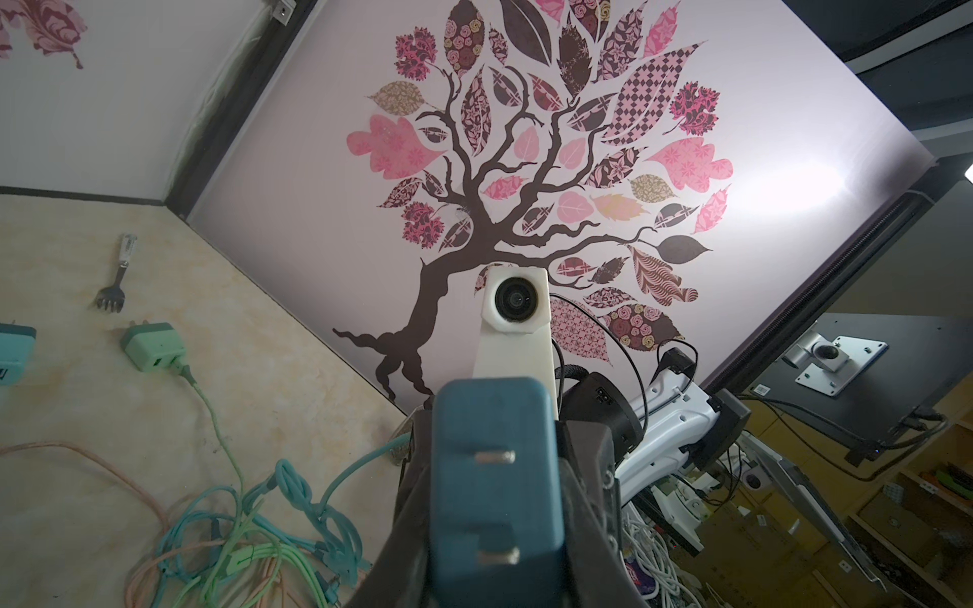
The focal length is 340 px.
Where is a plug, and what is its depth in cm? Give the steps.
Location: (153, 347)
Edge pixels: (153, 324), (153, 370)
Size in pixels = 370 - 324 = 46 px
Real size ≈ 5.0 cm
Depth = focal length * real size / size in pixels = 340 * 5.0 / 46 = 37.0 cm
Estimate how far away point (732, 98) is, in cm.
59.1
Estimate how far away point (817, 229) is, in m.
0.610
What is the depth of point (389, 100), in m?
0.637
